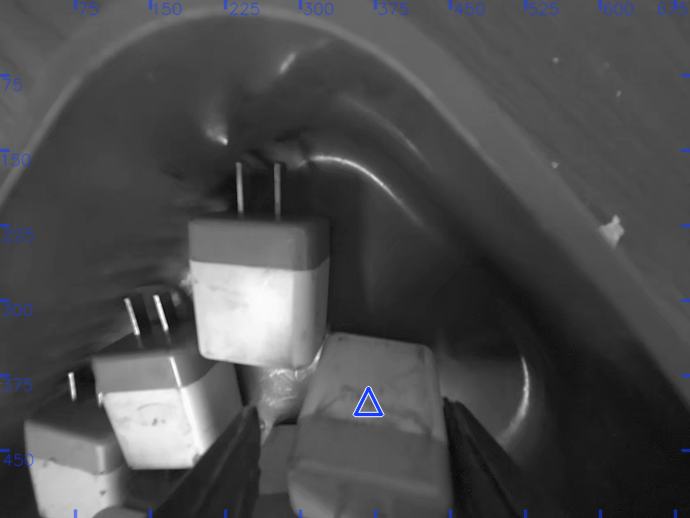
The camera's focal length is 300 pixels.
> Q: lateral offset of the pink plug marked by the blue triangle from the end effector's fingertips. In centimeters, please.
right 0.4
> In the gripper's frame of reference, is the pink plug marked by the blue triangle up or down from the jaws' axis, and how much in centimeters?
up 1.8
